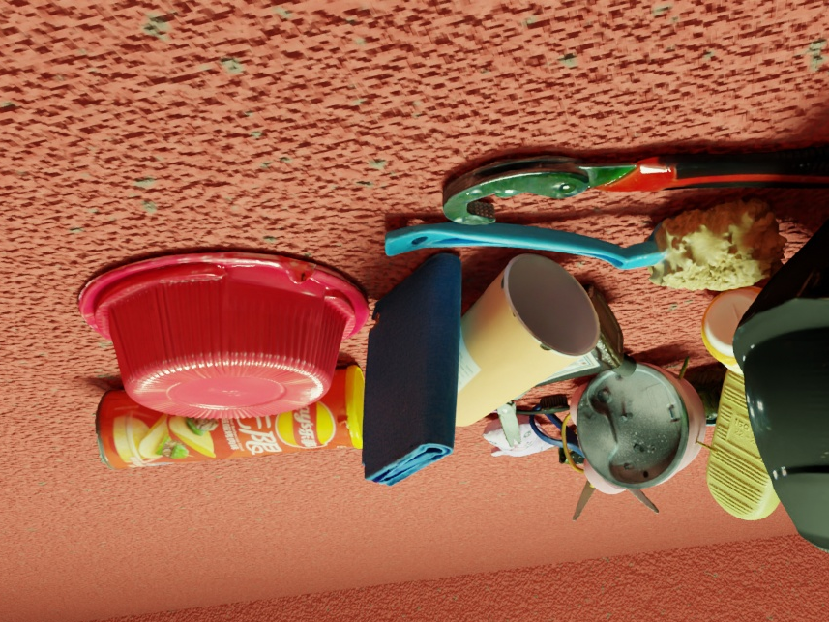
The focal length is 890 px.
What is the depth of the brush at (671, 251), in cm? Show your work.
Opposite edges: (388, 256), (778, 225)
Actual size parallel to the image plane ~ 23.9 cm
Apparent size = sqrt((778 - 388)**2 + (256 - 225)**2) = 391 px
Distance = focal length * actual size / apparent size = 890 * 23.9 / 391 = 54.4 cm
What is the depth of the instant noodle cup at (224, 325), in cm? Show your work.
Opposite edges: (78, 308), (369, 308)
Actual size parallel to the image plane ~ 20.0 cm
Apparent size = 369 - 78 = 291 px
Distance = focal length * actual size / apparent size = 890 * 20.0 / 291 = 61.2 cm
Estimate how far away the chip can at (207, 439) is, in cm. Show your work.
Opposite edges: (95, 429), (363, 405)
Actual size parallel to the image plane ~ 22.8 cm
Apparent size = sqrt((363 - 95)**2 + (429 - 405)**2) = 269 px
Distance = focal length * actual size / apparent size = 890 * 22.8 / 269 = 75.4 cm
